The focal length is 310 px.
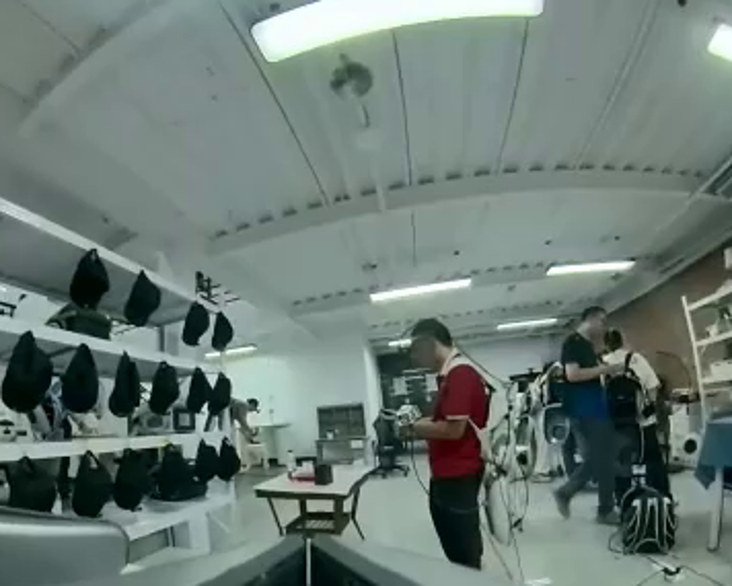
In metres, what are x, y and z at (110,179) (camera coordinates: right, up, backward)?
(-1.826, 0.975, -1.888)

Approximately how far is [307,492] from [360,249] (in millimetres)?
2735

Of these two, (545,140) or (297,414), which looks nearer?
(545,140)

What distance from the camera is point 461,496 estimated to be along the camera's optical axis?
1.269 m

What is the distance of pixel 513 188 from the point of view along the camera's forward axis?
2643 mm

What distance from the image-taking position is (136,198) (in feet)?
7.012

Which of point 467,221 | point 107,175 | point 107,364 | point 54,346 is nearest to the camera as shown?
point 54,346

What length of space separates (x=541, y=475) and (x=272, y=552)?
4601 millimetres

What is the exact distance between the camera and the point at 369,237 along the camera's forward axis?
3469mm

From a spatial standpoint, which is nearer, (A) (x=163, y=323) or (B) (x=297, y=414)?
(A) (x=163, y=323)

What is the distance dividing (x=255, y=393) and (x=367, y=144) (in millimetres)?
4078

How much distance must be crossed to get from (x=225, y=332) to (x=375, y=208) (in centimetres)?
164.7

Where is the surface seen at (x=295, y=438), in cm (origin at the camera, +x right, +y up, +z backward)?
(-109.2, -229.1, -443.7)

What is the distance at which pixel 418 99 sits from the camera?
198.9 centimetres

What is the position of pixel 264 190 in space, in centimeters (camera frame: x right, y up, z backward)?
(-81.4, 88.8, -255.1)

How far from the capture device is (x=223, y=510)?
1469 mm

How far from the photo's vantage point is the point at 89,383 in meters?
0.834

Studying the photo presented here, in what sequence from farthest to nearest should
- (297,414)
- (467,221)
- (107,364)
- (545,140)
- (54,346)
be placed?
1. (297,414)
2. (467,221)
3. (545,140)
4. (107,364)
5. (54,346)

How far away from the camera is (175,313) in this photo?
1832 mm

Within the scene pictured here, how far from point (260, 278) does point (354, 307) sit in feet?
5.452

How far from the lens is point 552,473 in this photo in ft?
10.906

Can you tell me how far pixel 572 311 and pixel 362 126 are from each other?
513.5 centimetres

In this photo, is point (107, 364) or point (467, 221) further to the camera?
point (467, 221)
